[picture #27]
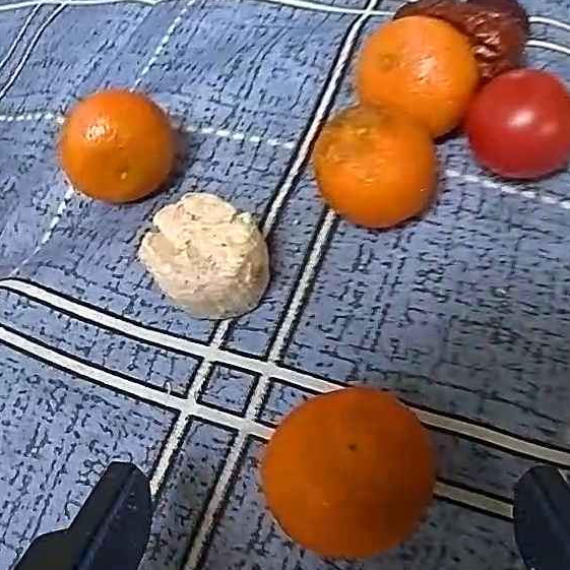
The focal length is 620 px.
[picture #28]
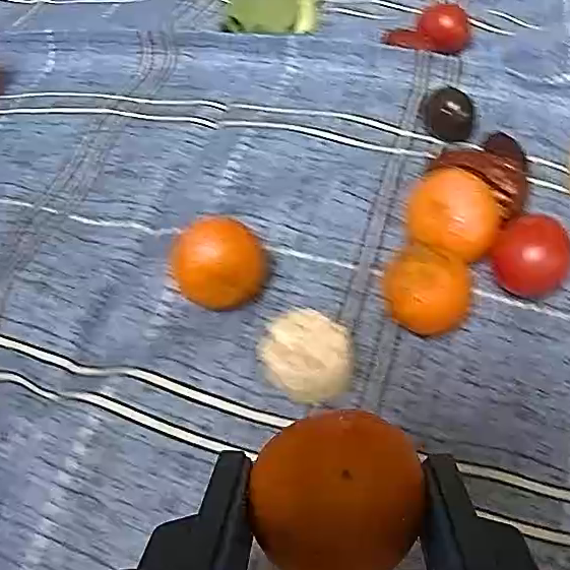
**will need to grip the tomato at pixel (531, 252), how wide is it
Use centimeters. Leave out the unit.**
3.0

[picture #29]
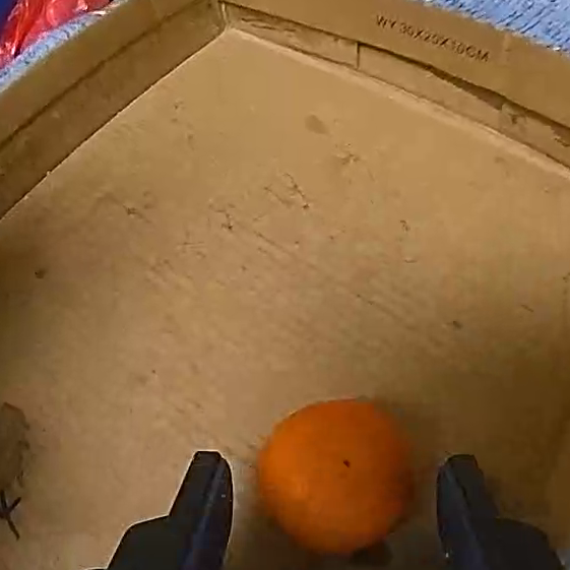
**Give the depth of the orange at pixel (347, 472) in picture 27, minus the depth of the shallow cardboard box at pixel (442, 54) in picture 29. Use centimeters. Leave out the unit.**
-8.3

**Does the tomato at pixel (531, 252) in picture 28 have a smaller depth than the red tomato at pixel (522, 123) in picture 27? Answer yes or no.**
No.

